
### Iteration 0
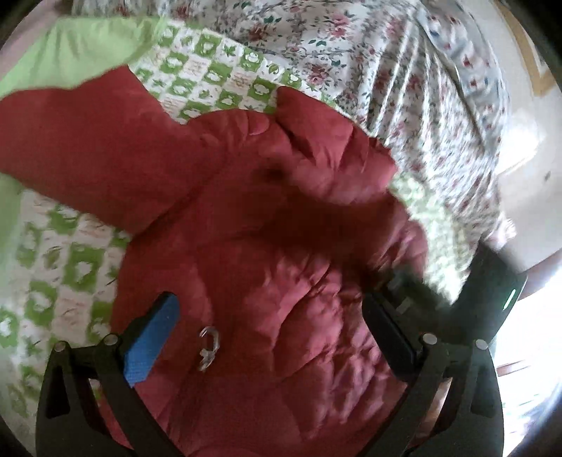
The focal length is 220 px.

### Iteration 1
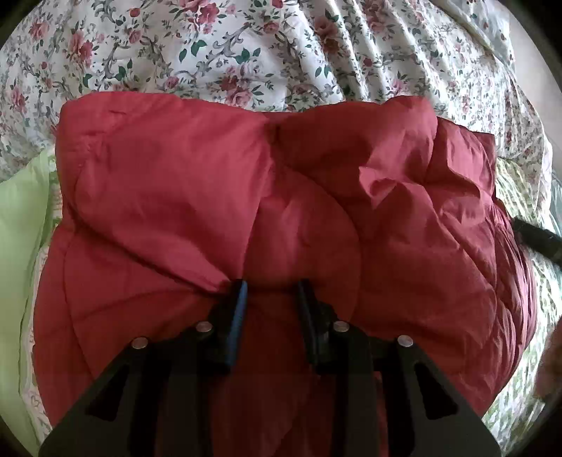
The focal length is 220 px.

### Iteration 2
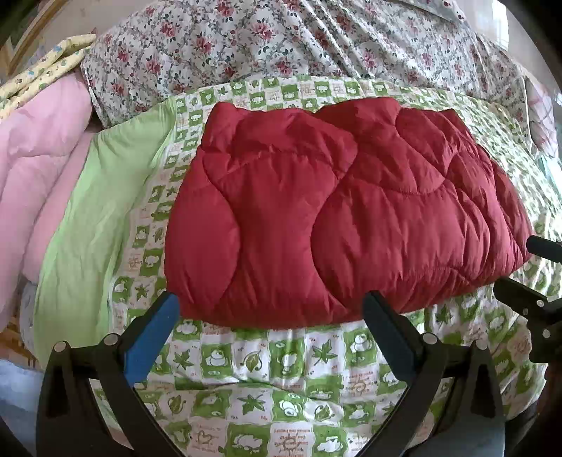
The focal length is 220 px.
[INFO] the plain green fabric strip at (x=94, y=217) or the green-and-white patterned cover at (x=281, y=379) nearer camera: green-and-white patterned cover
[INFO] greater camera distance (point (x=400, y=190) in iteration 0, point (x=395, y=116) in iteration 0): point (x=400, y=190) in iteration 0
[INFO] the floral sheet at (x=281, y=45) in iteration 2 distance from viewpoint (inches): 14
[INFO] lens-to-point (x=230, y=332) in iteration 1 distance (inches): 3
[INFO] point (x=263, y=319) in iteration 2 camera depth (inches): 7
